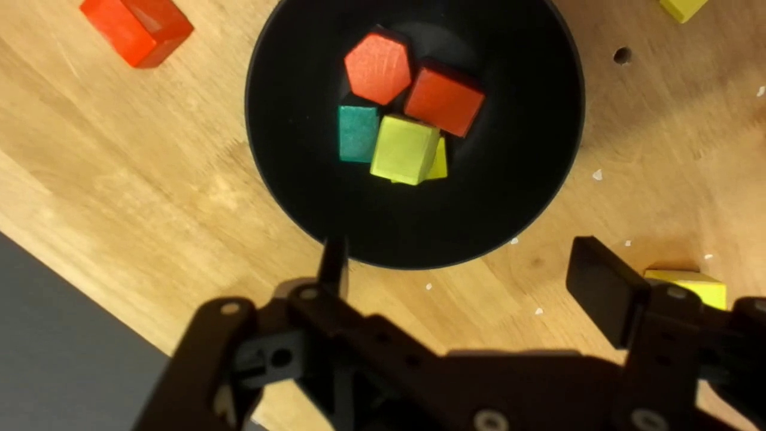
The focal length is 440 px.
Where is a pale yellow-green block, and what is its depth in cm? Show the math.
Position in the image: (403, 150)
Edges: (398, 182), (413, 121)
Apparent size = sqrt((413 - 398)^2 + (182 - 121)^2) = 63 px
Real size ≈ 3.7 cm
Depth = focal length * real size / apparent size = 440 * 3.7 / 63 = 25.8 cm
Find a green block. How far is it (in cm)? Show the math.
Position in the image: (358, 134)
Edges: (355, 162), (359, 106)
Apparent size = sqrt((359 - 355)^2 + (162 - 106)^2) = 56 px
Real size ≈ 3.3 cm
Depth = focal length * real size / apparent size = 440 * 3.3 / 56 = 25.9 cm
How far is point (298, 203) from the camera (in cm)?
26.0
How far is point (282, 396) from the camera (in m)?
0.44
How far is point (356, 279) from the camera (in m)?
0.36
